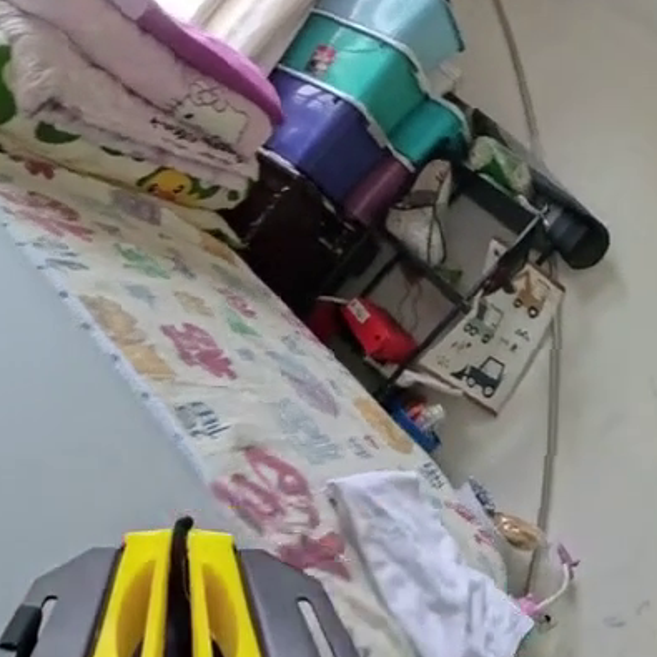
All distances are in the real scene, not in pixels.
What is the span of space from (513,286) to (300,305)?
3.492 ft

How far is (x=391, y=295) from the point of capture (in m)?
2.81

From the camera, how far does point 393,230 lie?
2.40 meters

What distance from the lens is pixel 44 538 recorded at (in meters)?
0.28

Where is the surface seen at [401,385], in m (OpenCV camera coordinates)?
(0.360, 0.260, 2.352)

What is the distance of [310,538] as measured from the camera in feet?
1.95

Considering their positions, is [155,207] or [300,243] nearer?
[155,207]

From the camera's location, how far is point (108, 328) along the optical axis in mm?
646

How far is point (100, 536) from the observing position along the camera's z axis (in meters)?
0.32

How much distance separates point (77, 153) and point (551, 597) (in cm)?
259.9

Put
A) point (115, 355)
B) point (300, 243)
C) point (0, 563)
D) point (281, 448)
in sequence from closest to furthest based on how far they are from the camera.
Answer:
point (0, 563) < point (115, 355) < point (281, 448) < point (300, 243)

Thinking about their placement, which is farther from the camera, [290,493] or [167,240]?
[167,240]

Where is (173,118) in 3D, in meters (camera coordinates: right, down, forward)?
(-0.387, -0.632, 1.307)

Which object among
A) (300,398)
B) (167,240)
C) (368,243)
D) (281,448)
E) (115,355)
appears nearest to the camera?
(115,355)

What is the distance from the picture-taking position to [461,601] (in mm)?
687

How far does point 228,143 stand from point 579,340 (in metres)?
1.92

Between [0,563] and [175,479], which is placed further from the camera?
[175,479]

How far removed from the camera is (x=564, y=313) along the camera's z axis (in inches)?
96.56

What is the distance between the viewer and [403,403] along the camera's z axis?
8.005 ft

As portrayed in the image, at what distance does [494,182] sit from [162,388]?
2.05m

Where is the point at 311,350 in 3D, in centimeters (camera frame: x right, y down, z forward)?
(-4.8, 6.2, 140.1)

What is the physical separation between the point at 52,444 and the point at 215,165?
1.31m

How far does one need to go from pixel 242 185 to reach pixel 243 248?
0.33 meters
